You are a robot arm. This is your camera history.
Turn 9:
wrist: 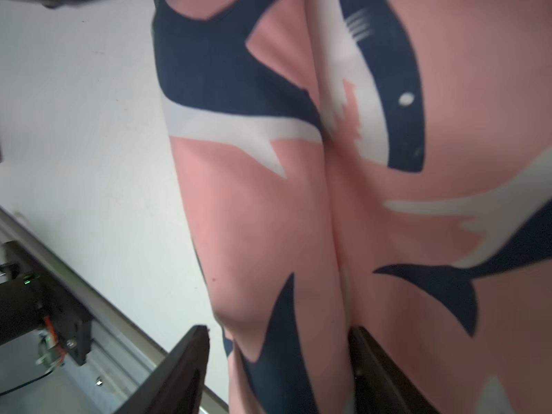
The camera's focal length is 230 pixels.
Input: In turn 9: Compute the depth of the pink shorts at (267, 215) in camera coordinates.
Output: 7.6 centimeters
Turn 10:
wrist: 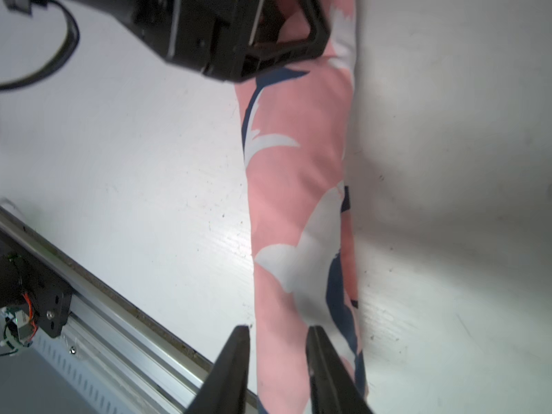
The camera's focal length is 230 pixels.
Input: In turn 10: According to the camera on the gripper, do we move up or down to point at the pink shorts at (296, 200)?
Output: Up
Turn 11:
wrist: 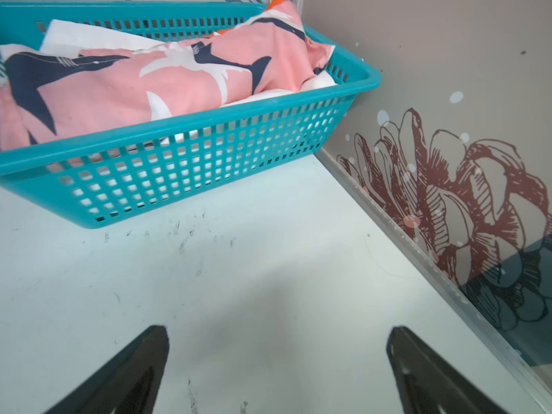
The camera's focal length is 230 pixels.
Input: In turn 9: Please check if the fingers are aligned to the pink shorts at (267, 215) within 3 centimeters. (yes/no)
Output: No
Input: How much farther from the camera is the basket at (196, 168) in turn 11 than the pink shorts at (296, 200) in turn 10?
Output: 10.4 centimeters
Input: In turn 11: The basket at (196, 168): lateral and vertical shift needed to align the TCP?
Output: Left 7.8 centimeters, up 1.7 centimeters
